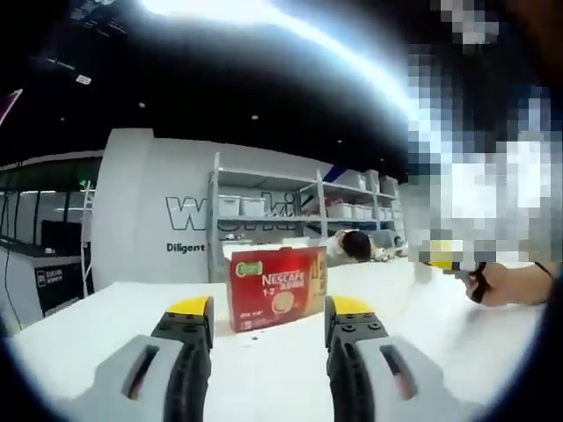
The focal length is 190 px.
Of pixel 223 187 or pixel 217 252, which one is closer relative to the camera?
pixel 217 252

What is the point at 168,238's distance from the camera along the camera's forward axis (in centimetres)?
216.2

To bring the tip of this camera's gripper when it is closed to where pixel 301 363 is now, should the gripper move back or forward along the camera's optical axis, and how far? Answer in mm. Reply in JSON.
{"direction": "forward", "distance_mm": 72}

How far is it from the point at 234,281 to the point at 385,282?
548 mm

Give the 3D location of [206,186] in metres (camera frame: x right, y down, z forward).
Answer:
(-0.991, -0.374, 2.526)

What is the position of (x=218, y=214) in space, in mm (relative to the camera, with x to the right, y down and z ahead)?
(-607, 22, 1926)

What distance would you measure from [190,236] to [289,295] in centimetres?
227.5

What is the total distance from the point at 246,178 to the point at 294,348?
227.9 cm

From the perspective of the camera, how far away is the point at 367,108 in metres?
2.115

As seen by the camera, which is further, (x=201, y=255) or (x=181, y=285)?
(x=201, y=255)

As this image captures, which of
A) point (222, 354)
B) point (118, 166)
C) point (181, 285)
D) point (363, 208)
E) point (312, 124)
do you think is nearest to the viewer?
point (222, 354)

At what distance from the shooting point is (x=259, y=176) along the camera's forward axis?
2.338 meters

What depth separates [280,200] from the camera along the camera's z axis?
3053 mm

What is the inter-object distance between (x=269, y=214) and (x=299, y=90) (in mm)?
1864

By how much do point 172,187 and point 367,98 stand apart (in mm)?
2923

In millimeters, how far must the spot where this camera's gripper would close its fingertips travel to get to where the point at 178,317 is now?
68

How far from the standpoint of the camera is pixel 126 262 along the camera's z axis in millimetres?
1712

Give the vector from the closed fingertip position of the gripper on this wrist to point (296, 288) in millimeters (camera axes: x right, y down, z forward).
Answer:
(50, 116, 259)

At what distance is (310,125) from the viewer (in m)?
2.561

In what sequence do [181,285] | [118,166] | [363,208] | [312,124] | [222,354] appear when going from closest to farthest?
[222,354] < [181,285] < [118,166] < [312,124] < [363,208]

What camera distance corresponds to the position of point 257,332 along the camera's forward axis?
1.012ft

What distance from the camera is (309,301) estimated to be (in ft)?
1.291

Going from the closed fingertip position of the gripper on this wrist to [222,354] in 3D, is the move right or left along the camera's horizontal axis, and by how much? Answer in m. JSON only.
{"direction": "left", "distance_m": 0.081}

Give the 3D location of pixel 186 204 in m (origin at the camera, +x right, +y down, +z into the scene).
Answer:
(-1.228, -0.117, 2.353)

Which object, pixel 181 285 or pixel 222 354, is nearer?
pixel 222 354

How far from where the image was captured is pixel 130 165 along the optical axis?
1.869 meters

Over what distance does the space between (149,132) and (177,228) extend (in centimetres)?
145.5
